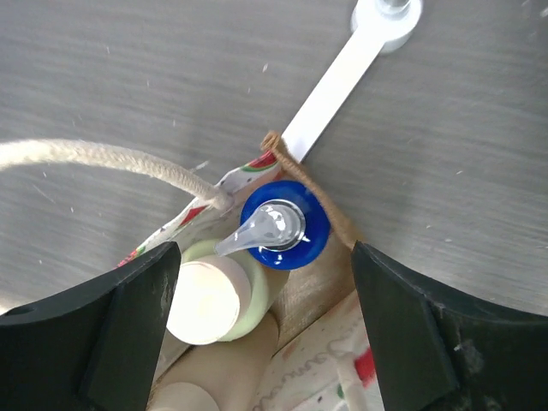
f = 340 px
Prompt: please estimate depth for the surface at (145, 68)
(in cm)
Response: 36.6 centimetres.

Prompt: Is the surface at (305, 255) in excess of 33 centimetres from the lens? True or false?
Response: False.

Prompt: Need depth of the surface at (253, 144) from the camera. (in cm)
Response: 34.5 centimetres.

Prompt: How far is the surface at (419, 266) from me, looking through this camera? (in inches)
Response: 12.4 inches.

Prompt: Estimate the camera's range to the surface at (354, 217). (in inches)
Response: 12.8 inches.

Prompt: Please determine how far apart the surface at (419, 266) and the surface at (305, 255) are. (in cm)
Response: 17.3 centimetres.

